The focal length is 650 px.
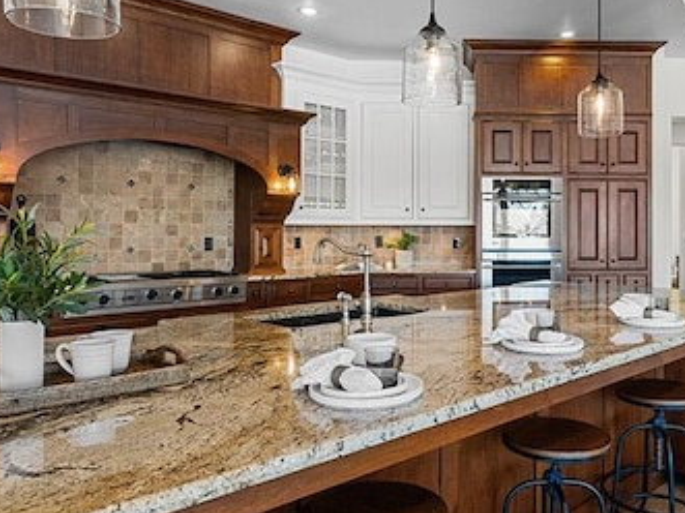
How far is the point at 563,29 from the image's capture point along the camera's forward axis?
15.8 ft

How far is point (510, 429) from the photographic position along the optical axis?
2111mm

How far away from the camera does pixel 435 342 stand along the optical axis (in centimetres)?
217

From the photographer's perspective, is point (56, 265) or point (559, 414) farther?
point (559, 414)

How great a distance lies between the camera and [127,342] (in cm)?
172

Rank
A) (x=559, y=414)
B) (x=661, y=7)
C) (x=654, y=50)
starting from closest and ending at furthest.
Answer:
(x=559, y=414)
(x=661, y=7)
(x=654, y=50)

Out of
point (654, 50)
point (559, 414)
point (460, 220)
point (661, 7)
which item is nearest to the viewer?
point (559, 414)

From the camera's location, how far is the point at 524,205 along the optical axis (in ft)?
17.0

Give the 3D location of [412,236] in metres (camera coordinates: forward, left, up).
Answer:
(6.04, -0.68, 0.19)

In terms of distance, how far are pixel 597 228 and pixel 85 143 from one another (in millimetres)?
3802

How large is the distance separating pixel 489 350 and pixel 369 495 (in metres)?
0.59

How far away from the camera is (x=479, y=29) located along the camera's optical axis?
16.3 ft

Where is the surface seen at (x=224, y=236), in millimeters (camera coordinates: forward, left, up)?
(5536, 911, 174)

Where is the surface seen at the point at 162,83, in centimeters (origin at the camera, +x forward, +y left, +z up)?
(470, 120, 120)

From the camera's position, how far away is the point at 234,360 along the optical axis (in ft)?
6.39

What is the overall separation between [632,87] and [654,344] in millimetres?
3654

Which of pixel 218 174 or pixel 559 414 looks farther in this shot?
pixel 218 174

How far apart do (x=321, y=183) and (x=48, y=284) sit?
447 cm

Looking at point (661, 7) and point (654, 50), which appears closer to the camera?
point (661, 7)

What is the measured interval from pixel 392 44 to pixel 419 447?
468 cm

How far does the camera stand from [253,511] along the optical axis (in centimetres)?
119

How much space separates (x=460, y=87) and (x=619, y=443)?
66.1 inches

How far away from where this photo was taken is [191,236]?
5.34m
